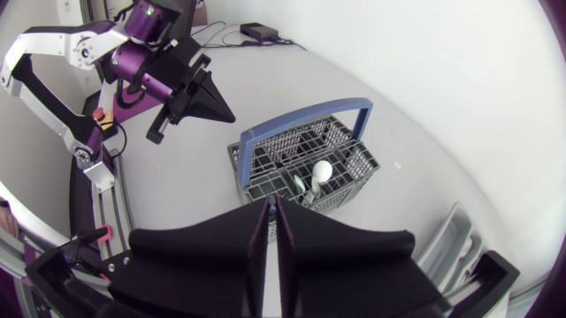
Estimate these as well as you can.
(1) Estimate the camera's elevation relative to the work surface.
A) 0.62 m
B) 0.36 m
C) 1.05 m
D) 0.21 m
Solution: B
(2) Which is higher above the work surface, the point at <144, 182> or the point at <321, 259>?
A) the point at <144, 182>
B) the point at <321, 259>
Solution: B
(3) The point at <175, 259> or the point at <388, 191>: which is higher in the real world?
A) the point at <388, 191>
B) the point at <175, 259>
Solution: B
